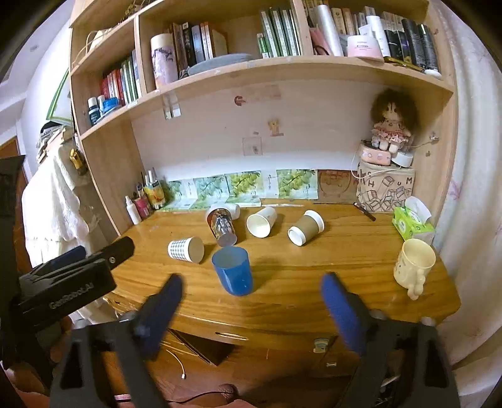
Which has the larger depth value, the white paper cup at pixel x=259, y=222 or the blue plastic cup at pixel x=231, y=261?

The white paper cup lies farther out.

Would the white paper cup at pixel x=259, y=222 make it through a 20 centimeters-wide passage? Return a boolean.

True

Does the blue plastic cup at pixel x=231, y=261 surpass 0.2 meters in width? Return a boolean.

False

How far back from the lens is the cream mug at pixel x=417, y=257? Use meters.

Its depth is about 0.327 meters.

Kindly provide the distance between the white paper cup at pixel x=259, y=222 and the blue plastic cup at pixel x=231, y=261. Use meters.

~0.200 meters

